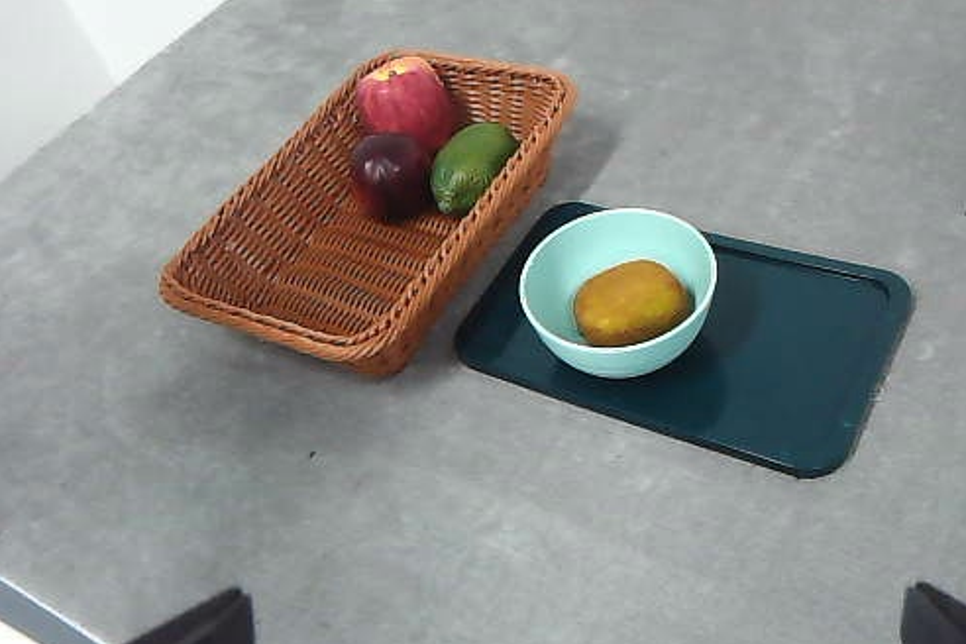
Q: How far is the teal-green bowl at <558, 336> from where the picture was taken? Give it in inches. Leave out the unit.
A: 21.7
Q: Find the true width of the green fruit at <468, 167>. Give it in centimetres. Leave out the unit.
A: 4.3
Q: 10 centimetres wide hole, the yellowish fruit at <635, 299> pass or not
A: yes
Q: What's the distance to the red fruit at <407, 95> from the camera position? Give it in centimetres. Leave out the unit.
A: 66.1
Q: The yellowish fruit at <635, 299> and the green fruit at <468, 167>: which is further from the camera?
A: green fruit
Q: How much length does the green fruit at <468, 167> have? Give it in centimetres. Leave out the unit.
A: 7.6
